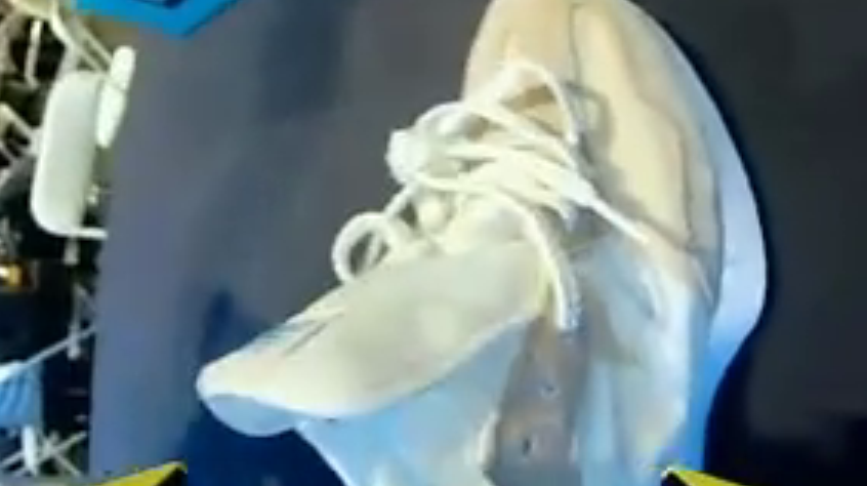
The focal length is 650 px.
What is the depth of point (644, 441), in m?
0.17
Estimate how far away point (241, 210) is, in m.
0.51
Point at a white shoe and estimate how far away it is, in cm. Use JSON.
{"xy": [539, 318], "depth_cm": 15.3}
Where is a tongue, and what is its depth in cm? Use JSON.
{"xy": [388, 333], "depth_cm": 13.6}
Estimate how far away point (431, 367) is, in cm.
13.2
